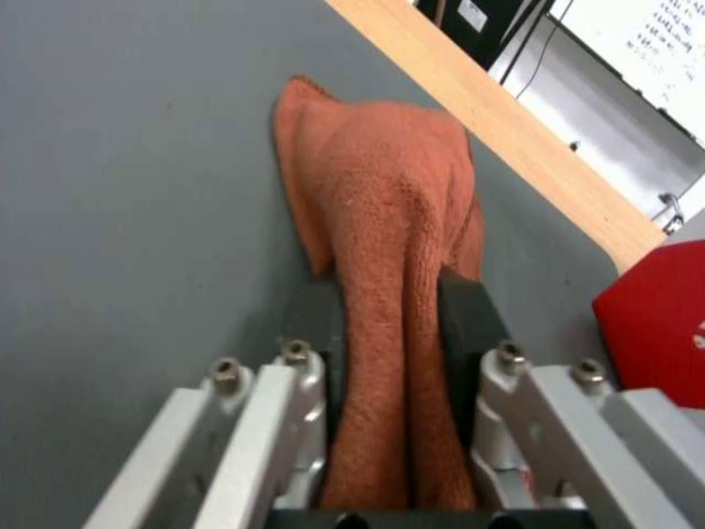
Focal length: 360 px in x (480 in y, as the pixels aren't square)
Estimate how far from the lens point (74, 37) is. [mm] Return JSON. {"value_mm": 153}
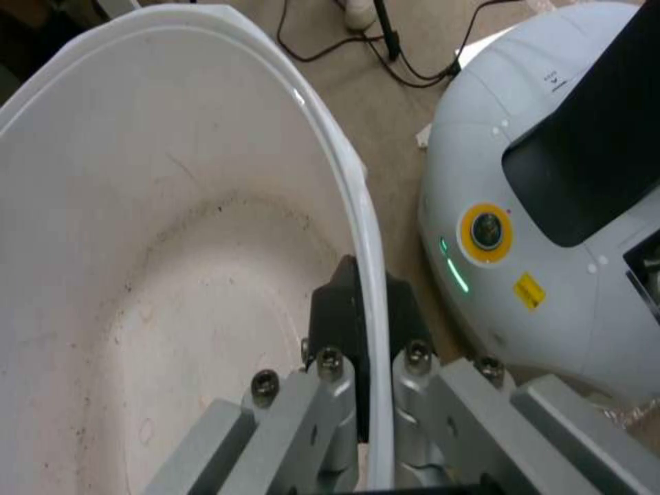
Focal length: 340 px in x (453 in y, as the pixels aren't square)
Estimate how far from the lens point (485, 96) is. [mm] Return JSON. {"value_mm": 642}
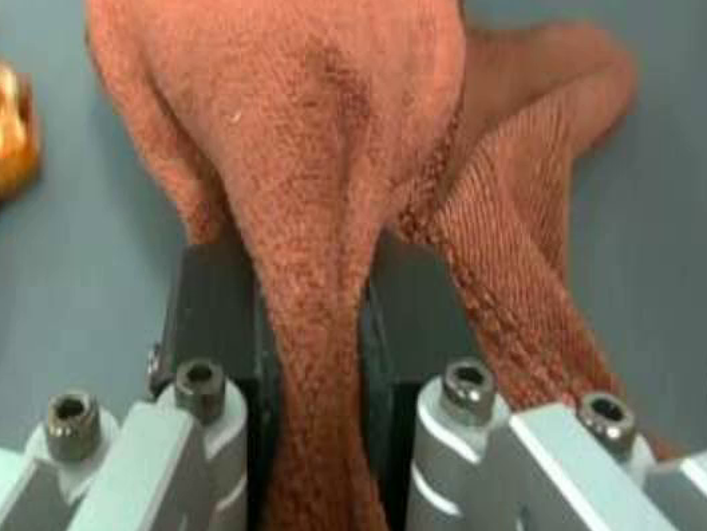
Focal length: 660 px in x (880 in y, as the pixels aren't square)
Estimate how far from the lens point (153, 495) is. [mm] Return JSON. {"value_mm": 70}
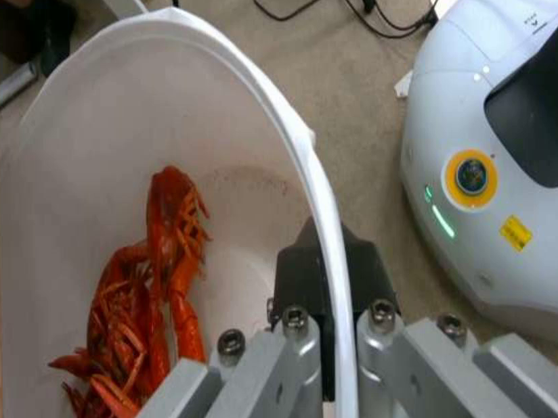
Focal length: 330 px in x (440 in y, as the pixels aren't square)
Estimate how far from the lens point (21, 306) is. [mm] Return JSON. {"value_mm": 220}
